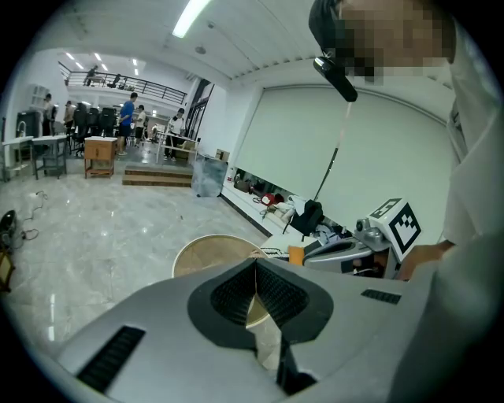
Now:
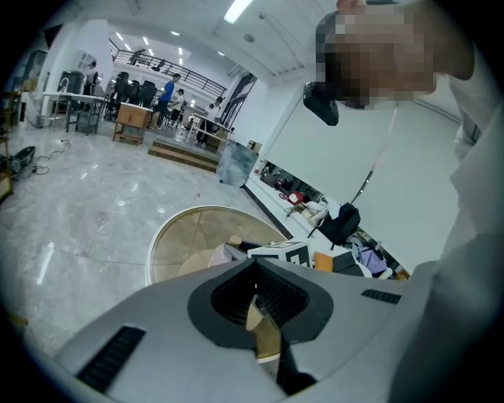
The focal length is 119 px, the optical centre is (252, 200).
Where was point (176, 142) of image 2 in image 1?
[147, 165]
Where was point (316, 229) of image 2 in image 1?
[288, 225]
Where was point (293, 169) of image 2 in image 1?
[261, 173]
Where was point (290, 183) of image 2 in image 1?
[262, 183]
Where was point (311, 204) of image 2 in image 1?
[280, 205]
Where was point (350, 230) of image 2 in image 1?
[315, 222]
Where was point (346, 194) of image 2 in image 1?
[311, 189]
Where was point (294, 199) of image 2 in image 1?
[267, 201]
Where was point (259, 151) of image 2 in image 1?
[228, 160]
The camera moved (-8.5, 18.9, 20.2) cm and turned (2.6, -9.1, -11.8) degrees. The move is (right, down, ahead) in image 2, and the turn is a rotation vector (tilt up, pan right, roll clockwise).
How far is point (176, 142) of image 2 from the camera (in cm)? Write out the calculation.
Same point in image 1: (147, 165)
Lens distortion: too large to triangulate
Depth by eye ≈ 227.1 cm
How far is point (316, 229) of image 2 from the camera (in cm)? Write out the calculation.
Same point in image 1: (288, 225)
Lens distortion: too large to triangulate
Depth by eye ≈ 122.9 cm
